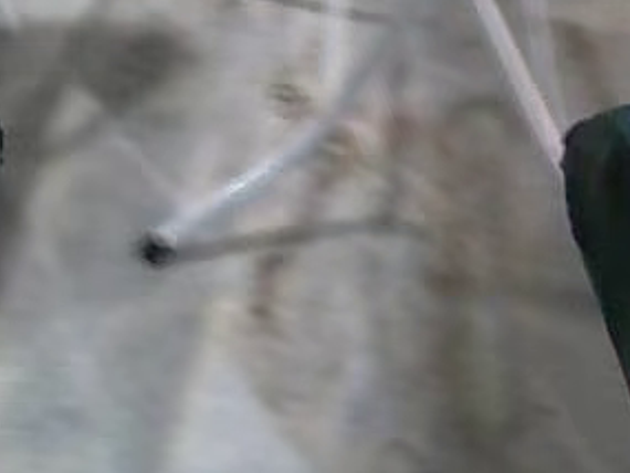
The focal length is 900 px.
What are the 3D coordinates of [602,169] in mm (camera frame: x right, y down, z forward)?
(29, -7, 97)

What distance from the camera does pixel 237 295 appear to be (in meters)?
0.951

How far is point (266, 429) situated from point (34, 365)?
242mm

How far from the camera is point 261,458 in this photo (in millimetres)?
855

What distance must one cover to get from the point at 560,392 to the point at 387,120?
375 mm

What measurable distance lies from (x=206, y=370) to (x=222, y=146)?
0.974 feet

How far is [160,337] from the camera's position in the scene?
0.921 metres

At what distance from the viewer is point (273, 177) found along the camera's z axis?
94.5 centimetres

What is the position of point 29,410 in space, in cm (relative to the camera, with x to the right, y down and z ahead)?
(-27.7, 16.7, 87.5)

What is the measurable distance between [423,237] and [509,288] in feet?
0.334

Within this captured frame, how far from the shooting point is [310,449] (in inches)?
33.96

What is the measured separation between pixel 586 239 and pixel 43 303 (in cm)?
90.2

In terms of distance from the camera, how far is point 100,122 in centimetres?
110.8

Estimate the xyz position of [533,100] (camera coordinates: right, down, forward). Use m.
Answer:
(0.193, -0.123, 0.822)

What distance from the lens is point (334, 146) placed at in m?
1.077

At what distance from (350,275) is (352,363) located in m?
0.099

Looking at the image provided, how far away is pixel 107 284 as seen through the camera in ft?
3.145

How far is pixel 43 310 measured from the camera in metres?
0.941
